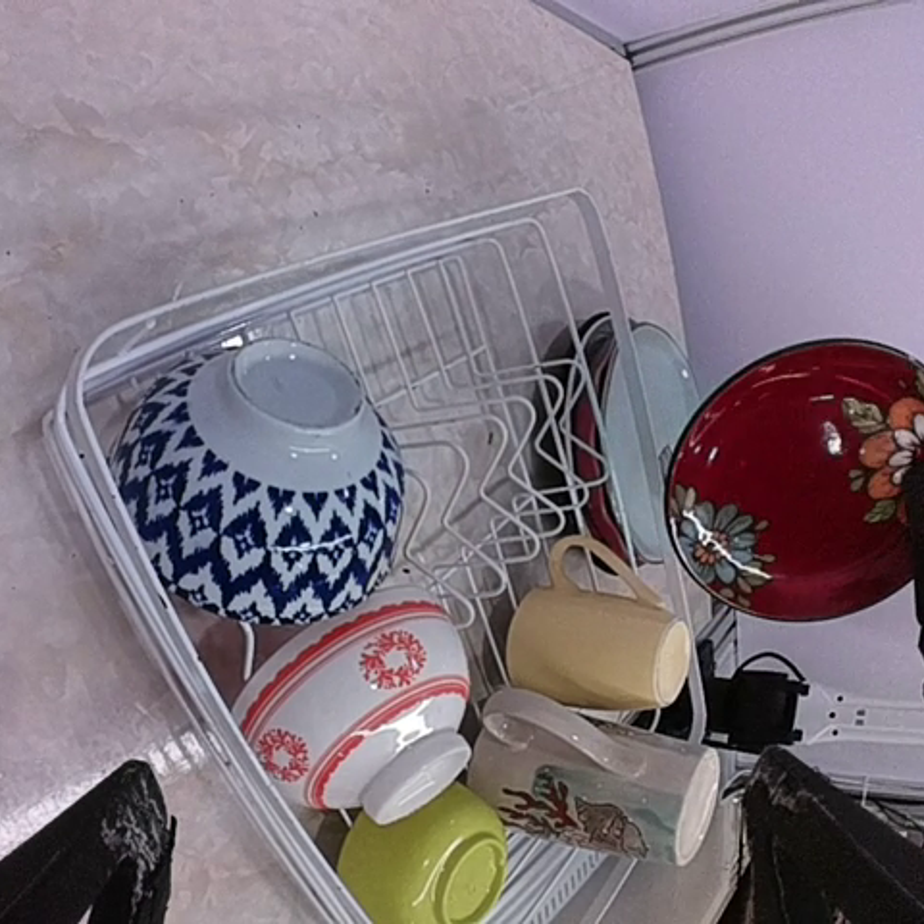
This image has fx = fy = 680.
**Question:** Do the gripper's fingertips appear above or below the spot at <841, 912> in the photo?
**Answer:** The gripper's fingertips appear above the spot at <841, 912> in the photo.

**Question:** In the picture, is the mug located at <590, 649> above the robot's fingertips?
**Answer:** Yes.

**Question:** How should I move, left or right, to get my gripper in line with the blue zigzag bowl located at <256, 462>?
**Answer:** From what I can see, left.

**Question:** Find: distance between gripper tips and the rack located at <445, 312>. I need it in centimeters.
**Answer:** 37.4 cm.

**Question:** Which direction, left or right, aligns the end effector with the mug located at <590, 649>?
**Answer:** Right, no doubt.

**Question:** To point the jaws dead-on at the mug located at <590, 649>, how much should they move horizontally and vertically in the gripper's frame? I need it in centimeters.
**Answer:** Shift 8.9 cm to the right and 19.1 cm down.

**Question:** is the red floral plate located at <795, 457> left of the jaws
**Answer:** no

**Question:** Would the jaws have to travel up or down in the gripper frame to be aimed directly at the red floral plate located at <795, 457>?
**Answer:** Shift down.

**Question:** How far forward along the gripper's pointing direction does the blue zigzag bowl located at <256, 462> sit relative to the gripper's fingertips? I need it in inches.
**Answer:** 4.6 in.

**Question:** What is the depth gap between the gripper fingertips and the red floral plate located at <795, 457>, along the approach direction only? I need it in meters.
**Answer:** About 0.200 m along the axis.

